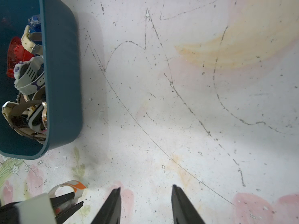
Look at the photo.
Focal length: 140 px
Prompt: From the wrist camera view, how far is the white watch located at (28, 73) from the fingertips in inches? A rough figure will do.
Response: 10

